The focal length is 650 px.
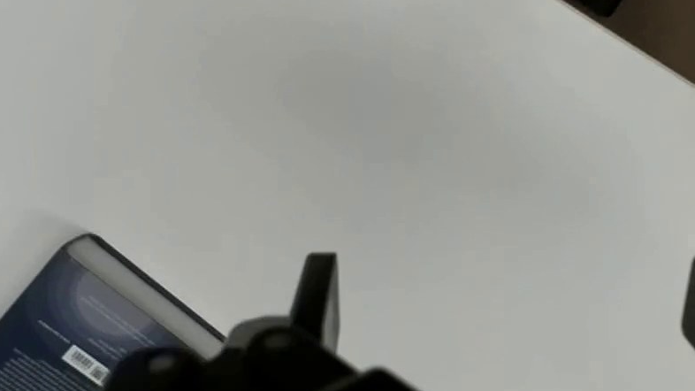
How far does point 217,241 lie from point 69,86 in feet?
0.458

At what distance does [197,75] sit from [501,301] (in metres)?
0.264

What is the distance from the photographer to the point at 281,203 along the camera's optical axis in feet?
1.492

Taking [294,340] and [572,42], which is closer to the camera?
[294,340]

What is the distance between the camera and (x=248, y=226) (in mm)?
461

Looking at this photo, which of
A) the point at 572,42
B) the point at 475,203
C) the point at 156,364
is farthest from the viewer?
the point at 475,203

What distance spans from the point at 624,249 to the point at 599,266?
0.021 metres

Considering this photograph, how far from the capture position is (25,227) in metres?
0.471

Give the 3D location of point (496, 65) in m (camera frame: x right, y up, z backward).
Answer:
(0.098, 0.085, -0.419)

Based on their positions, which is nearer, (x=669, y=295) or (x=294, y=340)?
(x=294, y=340)

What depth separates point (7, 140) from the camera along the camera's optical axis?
0.453m

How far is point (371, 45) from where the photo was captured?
16.55 inches

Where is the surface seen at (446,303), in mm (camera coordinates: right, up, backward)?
(73, -80, -471)

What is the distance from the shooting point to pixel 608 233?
44.8 centimetres

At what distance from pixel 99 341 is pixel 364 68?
256 mm

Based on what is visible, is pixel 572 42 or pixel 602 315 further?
pixel 602 315

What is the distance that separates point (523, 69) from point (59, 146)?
1.028ft

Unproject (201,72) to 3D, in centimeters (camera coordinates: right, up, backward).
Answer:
(-9.5, 8.0, -43.2)

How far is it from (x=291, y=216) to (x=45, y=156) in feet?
0.556

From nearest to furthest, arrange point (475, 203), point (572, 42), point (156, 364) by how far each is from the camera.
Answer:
point (156, 364)
point (572, 42)
point (475, 203)

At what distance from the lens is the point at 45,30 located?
1.413 feet

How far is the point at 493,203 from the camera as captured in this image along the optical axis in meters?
0.446

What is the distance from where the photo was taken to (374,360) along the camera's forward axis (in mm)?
487
